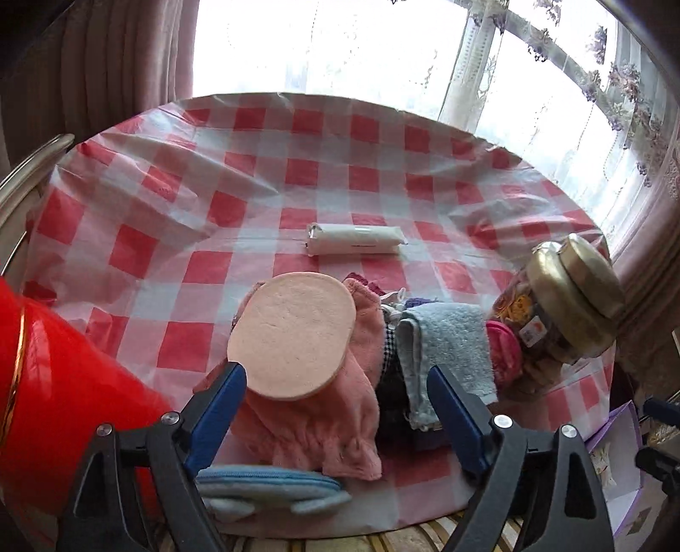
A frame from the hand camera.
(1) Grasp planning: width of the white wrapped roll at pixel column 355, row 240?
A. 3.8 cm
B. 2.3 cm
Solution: A
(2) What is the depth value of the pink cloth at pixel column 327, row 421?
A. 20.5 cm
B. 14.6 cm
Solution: B
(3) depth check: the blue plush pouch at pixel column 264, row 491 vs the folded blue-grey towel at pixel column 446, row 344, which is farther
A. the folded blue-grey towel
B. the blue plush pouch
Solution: A
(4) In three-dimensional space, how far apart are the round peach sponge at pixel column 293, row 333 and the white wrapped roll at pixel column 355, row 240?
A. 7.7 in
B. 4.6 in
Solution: A
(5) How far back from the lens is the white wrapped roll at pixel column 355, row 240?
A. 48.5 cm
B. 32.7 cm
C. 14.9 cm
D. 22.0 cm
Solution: B
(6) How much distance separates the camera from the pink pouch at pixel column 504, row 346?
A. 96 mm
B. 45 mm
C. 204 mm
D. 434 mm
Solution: C
